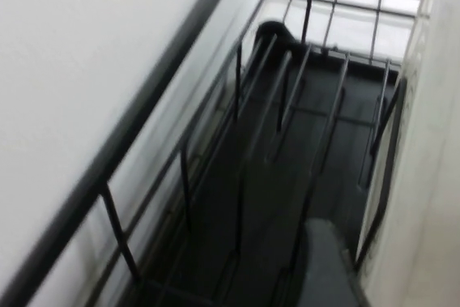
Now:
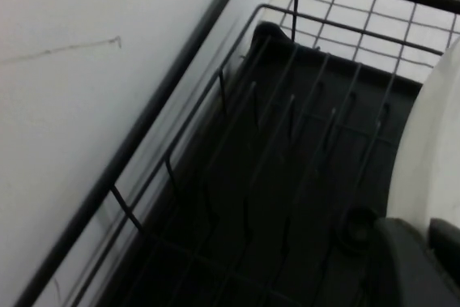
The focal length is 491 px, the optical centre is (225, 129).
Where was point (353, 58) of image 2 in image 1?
[370, 59]
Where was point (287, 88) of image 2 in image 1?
[303, 93]
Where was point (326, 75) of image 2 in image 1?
[348, 77]
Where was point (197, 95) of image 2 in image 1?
[199, 97]
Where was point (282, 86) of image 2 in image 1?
[297, 91]
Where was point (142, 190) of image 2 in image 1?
[138, 213]
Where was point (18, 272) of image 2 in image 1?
out of view
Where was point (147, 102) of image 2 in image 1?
[148, 76]
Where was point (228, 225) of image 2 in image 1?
[257, 262]
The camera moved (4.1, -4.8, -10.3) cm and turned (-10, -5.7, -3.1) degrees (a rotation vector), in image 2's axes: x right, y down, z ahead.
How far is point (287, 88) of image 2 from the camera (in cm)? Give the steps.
In image 1: (303, 93)
Lens distortion: small
With the camera's turn undone = (303, 93) rotated by (10, 5.7, 3.1) degrees = (361, 9)
Shift in y = 9 - 88 = -79 px
Pixels from centre = 9 - 129 = -120 px
Depth = (focal length * move down - pixels from centre * move ahead) / shift = (491 * (-4.8) - (-120) * (-10.3)) / (-79) = (-2356.8 - 1236) / (-79) = -3592.8 / (-79) = 45.5 cm
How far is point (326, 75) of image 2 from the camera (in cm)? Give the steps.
In image 1: (348, 77)
Lens distortion: small
With the camera's turn undone = (348, 77) rotated by (10, 5.7, 3.1) degrees = (412, -7)
Shift in x = 412 - 326 = 86 px
Pixels from centre = 412 - 225 = 187 px
Depth = (focal length * move right - pixels from centre * move ahead) / shift = (491 * 4.1 - 187 * (-10.3)) / 86 = (2013.1 - (-1926.1)) / 86 = 3939.2 / 86 = 45.8 cm
